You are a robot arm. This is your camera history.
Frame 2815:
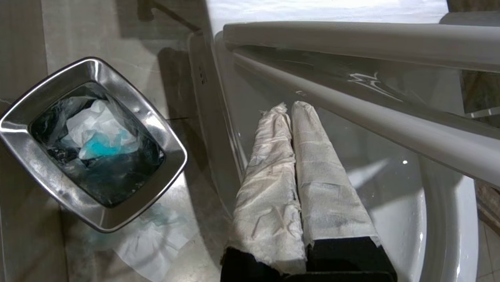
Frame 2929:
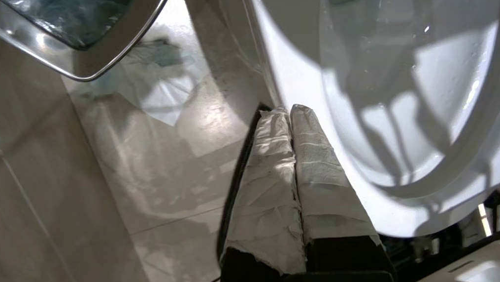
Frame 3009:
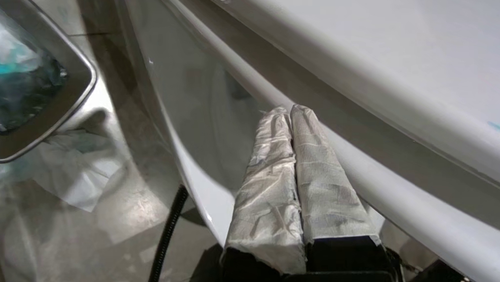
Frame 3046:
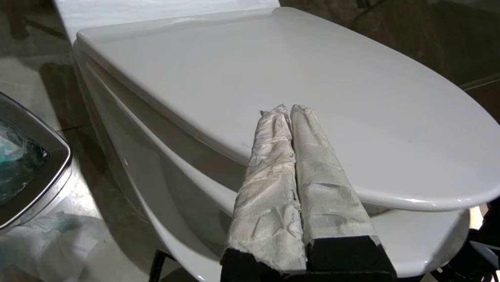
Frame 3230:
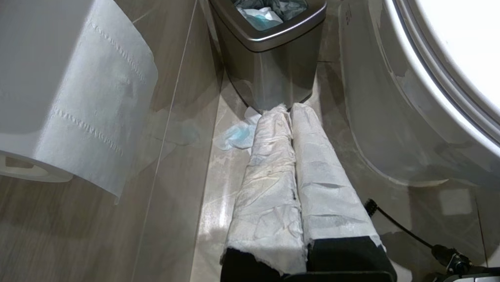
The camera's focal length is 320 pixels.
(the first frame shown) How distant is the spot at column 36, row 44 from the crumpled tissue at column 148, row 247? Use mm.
Around 494 millimetres, point to point.

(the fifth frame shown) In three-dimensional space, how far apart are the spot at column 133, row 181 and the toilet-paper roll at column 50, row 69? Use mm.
291 millimetres

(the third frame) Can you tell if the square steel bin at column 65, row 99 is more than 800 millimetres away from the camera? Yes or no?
no

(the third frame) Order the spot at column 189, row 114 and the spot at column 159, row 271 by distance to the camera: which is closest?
That's the spot at column 189, row 114.

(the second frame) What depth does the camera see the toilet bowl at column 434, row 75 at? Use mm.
Around 445 millimetres.

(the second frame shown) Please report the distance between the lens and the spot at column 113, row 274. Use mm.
Estimated at 609 millimetres.

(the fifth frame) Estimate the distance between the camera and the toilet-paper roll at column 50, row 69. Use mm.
149 millimetres, roughly.

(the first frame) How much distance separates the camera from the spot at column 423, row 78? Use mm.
Looks like 483 millimetres.

